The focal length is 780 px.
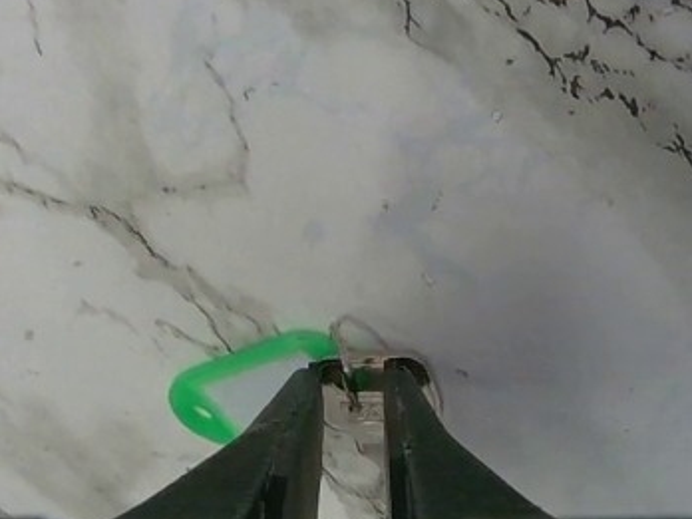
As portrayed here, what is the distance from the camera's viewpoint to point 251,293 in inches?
6.08

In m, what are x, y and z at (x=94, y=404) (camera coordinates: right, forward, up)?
(-0.060, 0.189, -0.035)

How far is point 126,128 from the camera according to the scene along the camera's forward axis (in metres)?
0.144

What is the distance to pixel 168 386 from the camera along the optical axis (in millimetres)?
177

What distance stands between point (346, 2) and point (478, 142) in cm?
2.9

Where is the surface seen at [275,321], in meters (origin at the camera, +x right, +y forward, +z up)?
(-0.014, 0.156, -0.012)

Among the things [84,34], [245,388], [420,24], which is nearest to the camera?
[420,24]

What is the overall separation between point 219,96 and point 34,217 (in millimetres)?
55

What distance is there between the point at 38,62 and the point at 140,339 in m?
0.061

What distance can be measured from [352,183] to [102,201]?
0.173ft

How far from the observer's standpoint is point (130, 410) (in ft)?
0.612

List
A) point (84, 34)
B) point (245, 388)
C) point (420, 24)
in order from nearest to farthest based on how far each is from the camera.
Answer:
1. point (420, 24)
2. point (84, 34)
3. point (245, 388)

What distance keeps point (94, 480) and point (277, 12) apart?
0.139m

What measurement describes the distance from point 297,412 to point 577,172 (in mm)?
56

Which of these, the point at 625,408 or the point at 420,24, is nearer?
the point at 420,24

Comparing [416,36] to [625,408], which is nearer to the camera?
[416,36]

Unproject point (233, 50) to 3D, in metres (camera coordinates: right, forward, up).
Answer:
(-0.018, 0.128, 0.034)

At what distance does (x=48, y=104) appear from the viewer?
5.77 inches

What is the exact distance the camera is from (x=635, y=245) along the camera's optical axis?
0.402ft

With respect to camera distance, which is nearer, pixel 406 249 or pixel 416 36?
pixel 416 36

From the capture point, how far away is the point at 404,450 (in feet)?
0.324

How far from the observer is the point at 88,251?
0.536ft

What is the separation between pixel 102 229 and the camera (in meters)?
0.159
